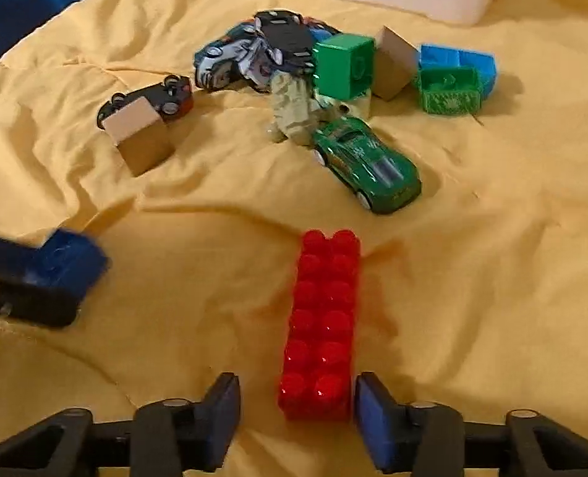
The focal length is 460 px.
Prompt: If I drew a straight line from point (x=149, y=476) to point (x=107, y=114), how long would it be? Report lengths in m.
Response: 0.263 m

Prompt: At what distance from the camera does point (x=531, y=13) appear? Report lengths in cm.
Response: 33.1 cm

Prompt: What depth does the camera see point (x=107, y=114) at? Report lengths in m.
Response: 0.278 m

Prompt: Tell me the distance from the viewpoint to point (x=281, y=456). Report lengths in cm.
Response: 14.9 cm

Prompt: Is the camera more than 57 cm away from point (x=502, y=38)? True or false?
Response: False

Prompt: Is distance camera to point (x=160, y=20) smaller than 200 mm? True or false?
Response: False

